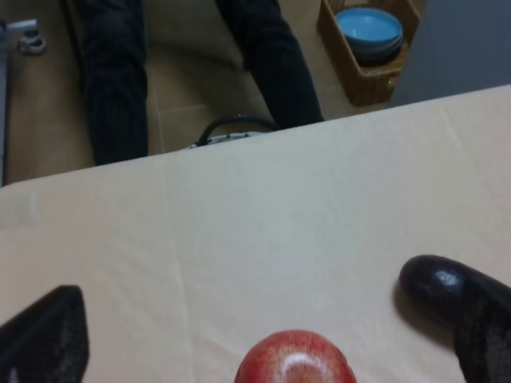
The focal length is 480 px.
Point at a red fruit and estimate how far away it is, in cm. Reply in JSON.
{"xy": [295, 355], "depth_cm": 26.5}
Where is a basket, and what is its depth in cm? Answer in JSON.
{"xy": [368, 85], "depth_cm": 124.5}
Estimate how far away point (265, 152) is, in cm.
42.3
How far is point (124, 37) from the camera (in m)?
0.937
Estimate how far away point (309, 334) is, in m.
0.280
